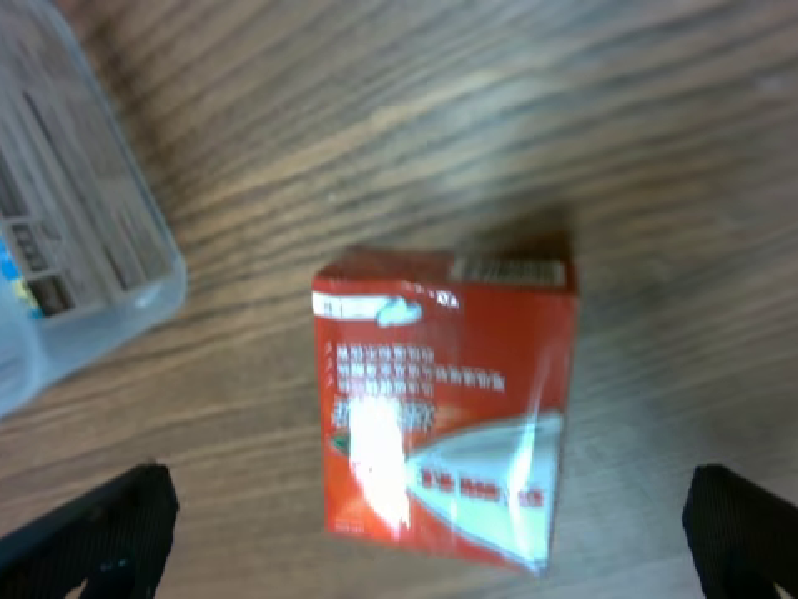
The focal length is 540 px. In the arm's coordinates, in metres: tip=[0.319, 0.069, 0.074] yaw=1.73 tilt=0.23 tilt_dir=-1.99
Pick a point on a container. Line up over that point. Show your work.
Container: at (40, 273)
Spot straight below the gripper: (462, 369)
Error right in the image ≈ -0.100 m
Error up in the image ≈ 0.028 m
Image right, in the arm's axes = (cos(yaw), sin(yaw)) = (cos(1.73), sin(1.73)) = (-0.159, 0.987)
Image up, in the arm's axes = (-sin(yaw), cos(yaw)) = (-0.987, -0.159)
Move = error right × image right + error up × image up = -0.100 × (-0.159, 0.987) + 0.028 × (-0.987, -0.159) = (-0.012, -0.103) m
Goal = tip + move = (0.319, 0.069) + (-0.012, -0.103) = (0.307, -0.034) m
Length of the move = √((-0.012)² + (-0.103)²) = 0.104 m
Lined up to begin with (within 0.02 m)? 0.104 ≥ 0.02, so no
